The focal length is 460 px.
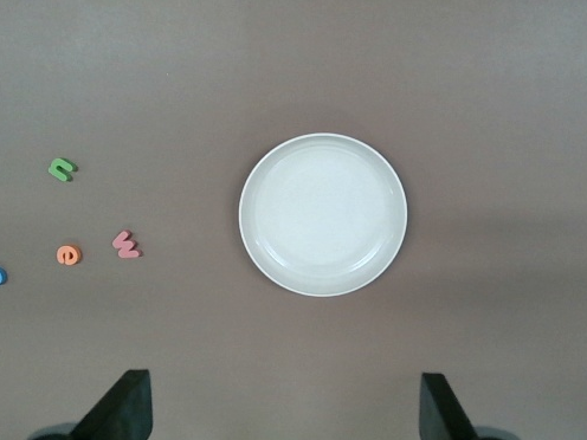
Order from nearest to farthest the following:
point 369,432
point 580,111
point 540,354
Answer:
point 580,111, point 540,354, point 369,432

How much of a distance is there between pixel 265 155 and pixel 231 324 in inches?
9.09

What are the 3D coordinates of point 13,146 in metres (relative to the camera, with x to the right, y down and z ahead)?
(-0.332, -0.088, 0.560)

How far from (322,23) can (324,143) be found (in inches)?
5.30

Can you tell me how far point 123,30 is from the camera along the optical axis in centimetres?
52.3

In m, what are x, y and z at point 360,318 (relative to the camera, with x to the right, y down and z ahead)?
(0.088, 0.129, 0.595)

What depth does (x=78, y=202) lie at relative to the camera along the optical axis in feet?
1.88

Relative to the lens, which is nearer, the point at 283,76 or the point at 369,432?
the point at 283,76

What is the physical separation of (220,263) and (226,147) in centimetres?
14.6

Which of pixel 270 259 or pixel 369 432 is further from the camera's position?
pixel 369 432

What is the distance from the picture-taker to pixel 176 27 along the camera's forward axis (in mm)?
520

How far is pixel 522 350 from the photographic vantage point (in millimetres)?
595

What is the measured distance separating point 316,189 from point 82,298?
1.096 ft

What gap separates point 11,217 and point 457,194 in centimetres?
55.0

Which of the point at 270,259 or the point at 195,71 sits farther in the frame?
the point at 270,259

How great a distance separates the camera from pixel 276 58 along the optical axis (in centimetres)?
52.3

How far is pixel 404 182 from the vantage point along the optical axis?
55.0 cm

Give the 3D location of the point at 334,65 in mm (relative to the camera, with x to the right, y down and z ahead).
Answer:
(47, -177, 522)

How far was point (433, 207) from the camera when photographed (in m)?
0.56

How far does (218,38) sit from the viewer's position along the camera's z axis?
52.1 cm

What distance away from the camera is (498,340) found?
23.35 inches

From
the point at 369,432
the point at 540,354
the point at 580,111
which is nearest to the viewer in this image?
the point at 580,111

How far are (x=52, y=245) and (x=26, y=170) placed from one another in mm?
96
